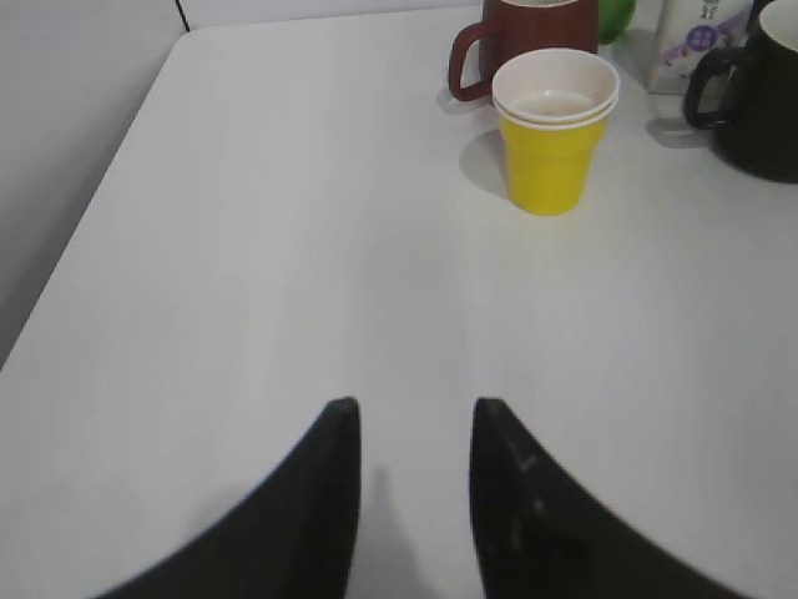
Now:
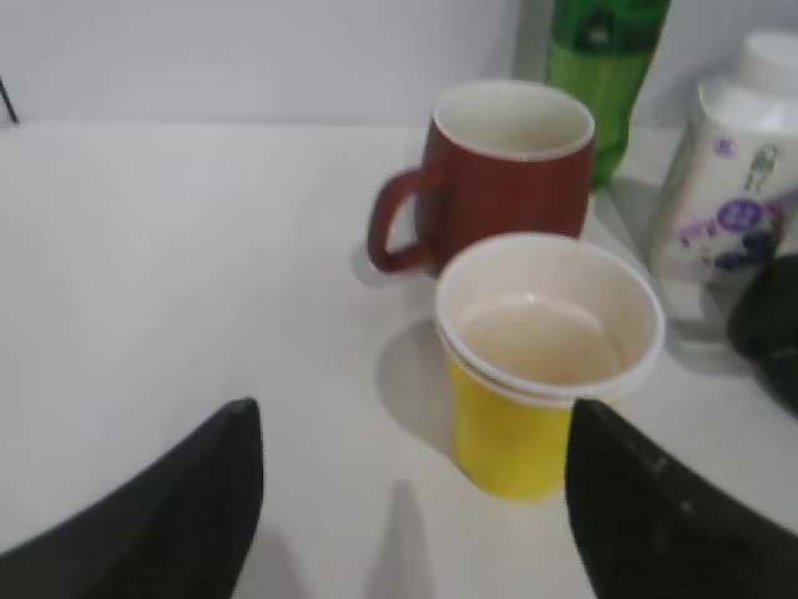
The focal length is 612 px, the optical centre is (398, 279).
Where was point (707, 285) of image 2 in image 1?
[687, 95]
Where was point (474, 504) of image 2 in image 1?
[519, 217]
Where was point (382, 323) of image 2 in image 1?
[460, 134]
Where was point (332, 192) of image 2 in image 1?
[419, 59]
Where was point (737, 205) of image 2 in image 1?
[699, 30]
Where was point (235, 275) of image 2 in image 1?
[361, 114]
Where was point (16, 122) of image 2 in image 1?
[189, 31]
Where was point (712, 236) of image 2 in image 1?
[685, 56]
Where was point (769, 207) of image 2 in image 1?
[721, 30]
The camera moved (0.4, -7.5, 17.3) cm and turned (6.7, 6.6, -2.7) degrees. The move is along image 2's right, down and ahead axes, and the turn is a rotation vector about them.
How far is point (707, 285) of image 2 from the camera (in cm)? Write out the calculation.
Same point in image 1: (687, 95)
Lens distortion: small
With the camera's turn undone = (687, 95) rotated by (-6.7, -6.6, 2.7) degrees = (605, 188)
Shift in x = 605 - 707 = -102 px
Pixels from centre = 605 - 398 = 207 px
Depth = (focal length · move right - pixels from centre · move ahead) / shift = (612 · 0.4 - 207 · 17.3) / (-102) = (244.8 - 3581.1) / (-102) = -3336.3 / (-102) = 32.7 cm
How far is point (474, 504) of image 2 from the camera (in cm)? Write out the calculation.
Same point in image 1: (519, 217)
Lens distortion: small
With the camera's turn undone = (519, 217) rotated by (-6.7, -6.6, 2.7) degrees = (448, 293)
Shift in y = 293 - 504 = -211 px
Pixels from centre = 293 - 279 = 14 px
Depth = (focal length · move down - pixels from centre · move ahead) / shift = (612 · (-7.5) - 14 · 17.3) / (-211) = (-4590 - 242.2) / (-211) = -4832.2 / (-211) = 22.9 cm
